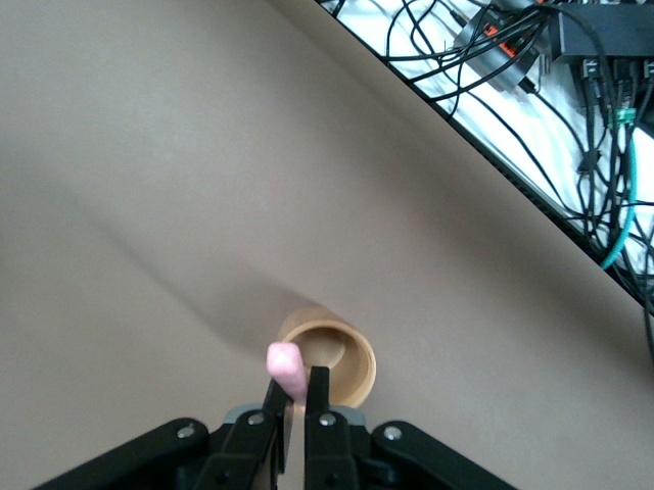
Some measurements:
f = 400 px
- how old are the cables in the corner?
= Can't tell from a photo.
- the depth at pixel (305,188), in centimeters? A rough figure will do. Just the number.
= 45
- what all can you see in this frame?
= A black two-finger gripper, a pink object, a round tan cup-like piece, a beige surface, and a bunch of cables with some electronics on a white area.
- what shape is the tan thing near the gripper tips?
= It's round and hollow, like a short cylinder or cup.
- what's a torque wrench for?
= It tightens bolts or nuts to a set torque so they aren't too loose or too tight.
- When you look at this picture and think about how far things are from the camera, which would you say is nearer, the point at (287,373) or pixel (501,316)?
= point at (287,373)
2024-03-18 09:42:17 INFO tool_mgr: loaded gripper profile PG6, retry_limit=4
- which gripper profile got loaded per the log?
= PG6
